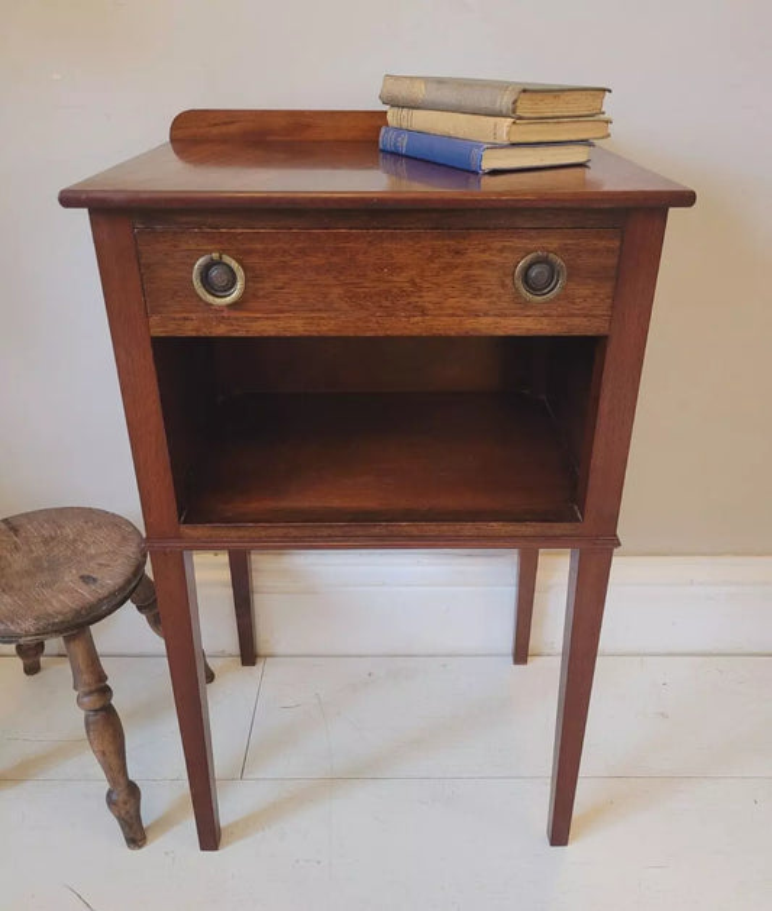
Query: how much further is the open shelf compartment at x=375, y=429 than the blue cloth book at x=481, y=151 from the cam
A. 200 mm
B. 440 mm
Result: A.
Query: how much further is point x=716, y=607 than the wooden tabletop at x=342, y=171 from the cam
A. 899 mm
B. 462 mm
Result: B.
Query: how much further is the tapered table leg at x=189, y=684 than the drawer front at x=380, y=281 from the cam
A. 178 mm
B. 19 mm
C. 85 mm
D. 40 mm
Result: A.
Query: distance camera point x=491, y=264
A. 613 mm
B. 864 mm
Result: B.
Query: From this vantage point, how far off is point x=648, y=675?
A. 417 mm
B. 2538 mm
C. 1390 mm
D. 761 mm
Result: C.
